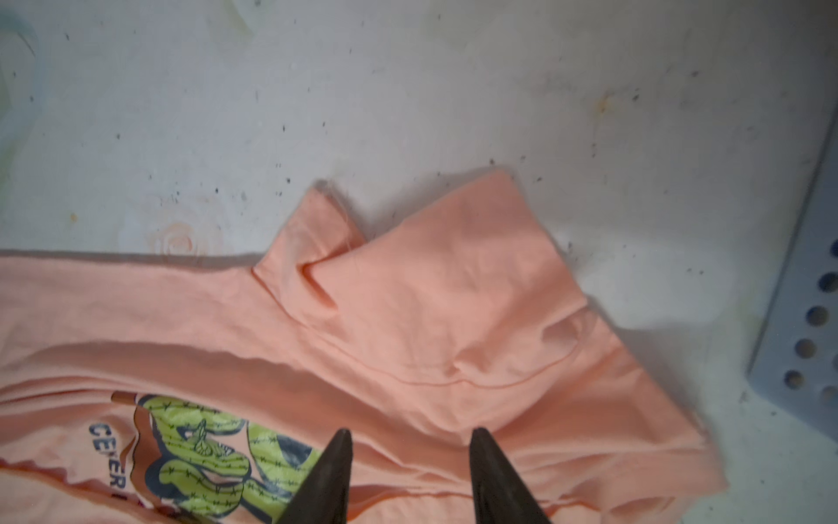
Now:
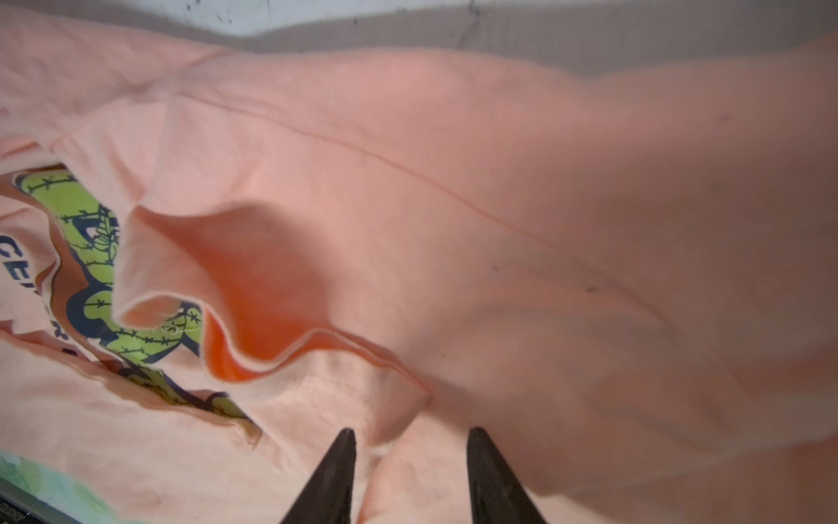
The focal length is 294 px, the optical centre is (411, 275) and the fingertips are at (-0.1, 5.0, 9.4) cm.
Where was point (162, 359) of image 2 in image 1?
[227, 516]
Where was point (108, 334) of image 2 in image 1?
[178, 495]
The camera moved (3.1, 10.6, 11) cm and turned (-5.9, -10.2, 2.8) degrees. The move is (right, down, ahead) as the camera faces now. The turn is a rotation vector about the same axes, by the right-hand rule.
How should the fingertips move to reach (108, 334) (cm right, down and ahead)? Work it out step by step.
In image 1: (178, 495)
Lens distortion: small
With the camera's turn undone = (178, 495) rotated by (5.9, 10.2, -2.8) degrees = (273, 439)
Shift in x = 273 - 108 = 165 px
Pixels from centre = 273 - 411 = -138 px
Depth = (focal length × move right - pixels from centre × move ahead) / shift = (294 × 3.1 - (-138) × 11) / 165 = (911.4 - (-1518)) / 165 = 2429.4 / 165 = 14.7 cm
Right of the camera ≈ -15.2 cm
Down from the camera ≈ 2.7 cm
From the fingertips = (right, down, depth) - fingertips = (-15.2, 2.7, 14.7) - (-0.1, 5.0, 9.4) = (-15.1, -2.3, 5.3) cm
If I closed now, would that point be between the fingertips? no
